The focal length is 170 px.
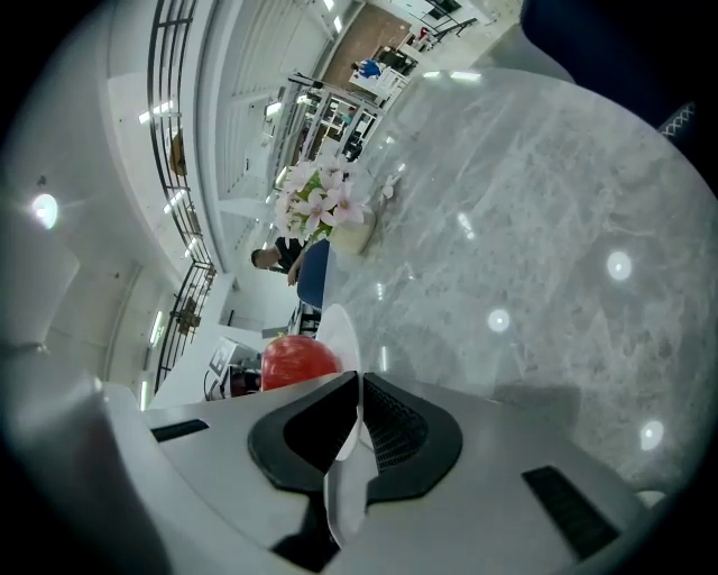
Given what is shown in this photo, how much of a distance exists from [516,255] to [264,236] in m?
5.15

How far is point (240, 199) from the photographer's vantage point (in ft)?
7.43

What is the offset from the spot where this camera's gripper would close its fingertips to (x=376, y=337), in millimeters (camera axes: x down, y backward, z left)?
(15, -133, -30)

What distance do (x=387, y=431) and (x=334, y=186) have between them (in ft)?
0.99

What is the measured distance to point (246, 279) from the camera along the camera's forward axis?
4303mm

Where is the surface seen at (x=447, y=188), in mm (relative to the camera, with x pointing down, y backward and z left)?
(-120, -169, -102)

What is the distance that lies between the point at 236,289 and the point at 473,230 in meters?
5.36

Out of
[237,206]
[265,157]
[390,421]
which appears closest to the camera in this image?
[390,421]

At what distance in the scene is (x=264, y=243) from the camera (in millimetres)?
4216

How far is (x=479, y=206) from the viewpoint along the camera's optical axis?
129mm

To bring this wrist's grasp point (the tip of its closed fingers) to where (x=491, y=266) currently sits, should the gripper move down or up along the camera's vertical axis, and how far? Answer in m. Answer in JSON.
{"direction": "up", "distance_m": 0.071}

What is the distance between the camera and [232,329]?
92.75 inches

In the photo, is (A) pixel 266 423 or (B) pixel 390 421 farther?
(B) pixel 390 421

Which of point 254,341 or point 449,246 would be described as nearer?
point 449,246

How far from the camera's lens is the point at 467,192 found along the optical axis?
0.468 ft

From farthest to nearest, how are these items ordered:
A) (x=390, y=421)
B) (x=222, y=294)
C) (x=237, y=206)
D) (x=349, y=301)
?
(x=222, y=294), (x=237, y=206), (x=349, y=301), (x=390, y=421)

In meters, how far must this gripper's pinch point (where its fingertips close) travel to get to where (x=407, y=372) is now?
0.09

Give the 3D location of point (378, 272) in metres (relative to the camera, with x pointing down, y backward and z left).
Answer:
(-0.029, -0.275, -0.030)

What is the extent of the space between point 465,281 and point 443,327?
0.149 feet

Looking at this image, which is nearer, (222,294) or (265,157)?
(265,157)

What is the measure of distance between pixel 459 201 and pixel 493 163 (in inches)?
2.05

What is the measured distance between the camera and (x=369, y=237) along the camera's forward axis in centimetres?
32.5

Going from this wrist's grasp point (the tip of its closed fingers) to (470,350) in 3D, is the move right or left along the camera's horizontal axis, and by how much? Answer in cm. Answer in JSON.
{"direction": "right", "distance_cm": 9.3}

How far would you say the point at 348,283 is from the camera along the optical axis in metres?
0.39

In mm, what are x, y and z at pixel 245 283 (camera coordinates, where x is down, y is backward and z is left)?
(-188, -4267, 3261)

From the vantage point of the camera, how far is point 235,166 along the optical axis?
2204 mm

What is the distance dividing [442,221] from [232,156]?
3563mm
